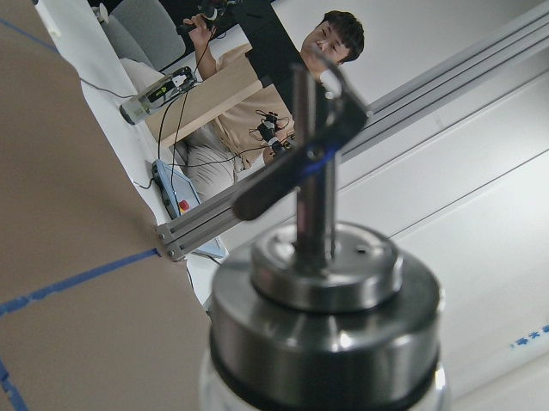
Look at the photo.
Find the distance between the surface at column 184, row 235 and the camera. Measure in cm. No need to be exact. Number only. 66
Distance from the surface at column 184, row 235 to the surface at column 235, row 391? Measure in cm. No need to be exact. Number only. 54
As seen in the photo, which lies farther from the camera: the surface at column 293, row 357 or the surface at column 79, row 54? surface at column 79, row 54
Check which of the surface at column 235, row 391 and the surface at column 45, row 137 is farther from the camera. surface at column 45, row 137
which is deeper the surface at column 375, row 255 or the surface at column 351, row 228 surface at column 351, row 228
how far the surface at column 375, row 255 from the surface at column 79, row 54
Measure in cm. No need to be exact. Number only. 118
Report the point-to-point distance between the surface at column 351, row 228 and the surface at column 45, row 137. Measure in cm. No need to be exact. Number only. 50
